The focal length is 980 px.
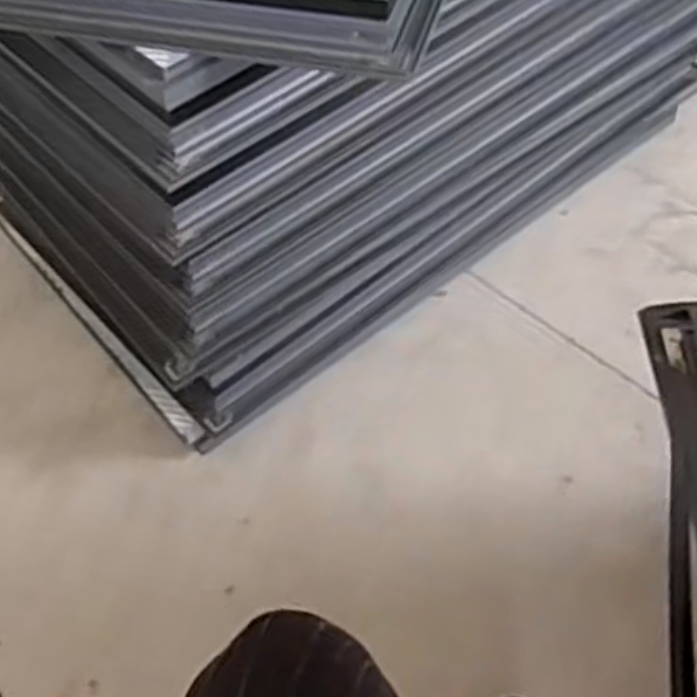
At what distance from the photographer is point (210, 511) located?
1.116 metres

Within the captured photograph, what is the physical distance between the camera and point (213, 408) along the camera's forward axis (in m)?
1.069

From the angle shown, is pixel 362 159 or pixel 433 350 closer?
pixel 362 159

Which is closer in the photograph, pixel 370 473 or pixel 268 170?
pixel 268 170

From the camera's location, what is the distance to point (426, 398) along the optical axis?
1166mm

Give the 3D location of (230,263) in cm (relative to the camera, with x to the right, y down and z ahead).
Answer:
(-11.1, -8.1, 91.4)

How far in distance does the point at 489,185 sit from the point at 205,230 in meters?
0.511

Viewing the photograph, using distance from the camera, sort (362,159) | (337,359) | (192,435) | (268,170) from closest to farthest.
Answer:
(268,170) → (362,159) → (192,435) → (337,359)

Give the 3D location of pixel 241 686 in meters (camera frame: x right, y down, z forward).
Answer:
(-0.049, 0.152, 0.470)

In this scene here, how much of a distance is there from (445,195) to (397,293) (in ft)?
0.460

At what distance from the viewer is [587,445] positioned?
3.636ft

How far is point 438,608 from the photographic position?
105.8 centimetres

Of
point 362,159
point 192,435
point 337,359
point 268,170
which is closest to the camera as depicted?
point 268,170

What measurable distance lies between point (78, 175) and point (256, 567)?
0.451 m

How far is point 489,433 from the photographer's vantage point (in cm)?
113.9

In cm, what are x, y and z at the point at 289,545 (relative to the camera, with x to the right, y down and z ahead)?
(-6.3, 20.8, 108.7)

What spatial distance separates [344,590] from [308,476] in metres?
0.135

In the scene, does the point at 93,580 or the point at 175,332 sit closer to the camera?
the point at 175,332

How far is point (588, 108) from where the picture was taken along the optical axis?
126.4 centimetres

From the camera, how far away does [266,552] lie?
1085 mm

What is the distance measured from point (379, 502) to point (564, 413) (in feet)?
0.762

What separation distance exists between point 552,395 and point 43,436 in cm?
60.9

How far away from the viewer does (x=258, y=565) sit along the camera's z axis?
1075 millimetres
